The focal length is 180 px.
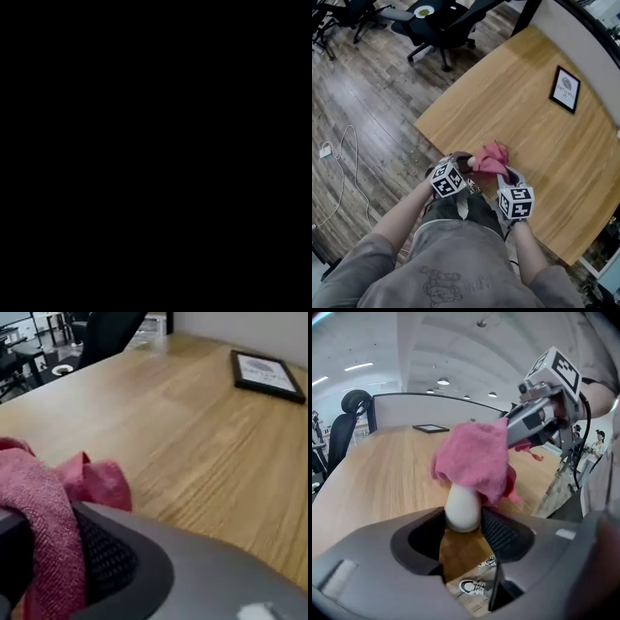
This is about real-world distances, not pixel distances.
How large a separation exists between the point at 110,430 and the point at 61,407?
0.12m

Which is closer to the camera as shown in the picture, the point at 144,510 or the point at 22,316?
the point at 144,510

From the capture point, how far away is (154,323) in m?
3.59

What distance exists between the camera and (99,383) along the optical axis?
0.35 metres

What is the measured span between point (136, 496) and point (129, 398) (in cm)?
19.3

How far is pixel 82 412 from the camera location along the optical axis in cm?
28.5

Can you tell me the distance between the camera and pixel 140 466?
23.0cm

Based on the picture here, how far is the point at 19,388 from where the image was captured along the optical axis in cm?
160.6

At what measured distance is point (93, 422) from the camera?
271 millimetres

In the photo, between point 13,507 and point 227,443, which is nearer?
point 13,507

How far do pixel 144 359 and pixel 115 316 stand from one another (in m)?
0.32

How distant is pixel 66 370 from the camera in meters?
1.03

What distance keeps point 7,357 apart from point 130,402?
211.3 centimetres

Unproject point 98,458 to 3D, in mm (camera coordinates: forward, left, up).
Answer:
(229, 69, 8)

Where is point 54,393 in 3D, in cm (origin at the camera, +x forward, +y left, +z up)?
(31.8, 20.0, 15.0)

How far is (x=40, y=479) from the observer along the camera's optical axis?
0.294 feet

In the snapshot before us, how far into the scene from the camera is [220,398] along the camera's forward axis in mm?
339

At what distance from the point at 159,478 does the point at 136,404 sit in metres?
0.15

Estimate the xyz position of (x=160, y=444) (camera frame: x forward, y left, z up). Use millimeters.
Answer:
(256, -9, 27)

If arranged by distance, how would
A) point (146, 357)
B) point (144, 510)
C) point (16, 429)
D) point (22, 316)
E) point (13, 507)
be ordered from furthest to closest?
point (22, 316) > point (146, 357) > point (16, 429) > point (144, 510) > point (13, 507)

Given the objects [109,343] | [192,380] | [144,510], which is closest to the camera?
[144,510]

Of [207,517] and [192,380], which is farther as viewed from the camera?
[192,380]

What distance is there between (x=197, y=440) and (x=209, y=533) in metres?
0.12
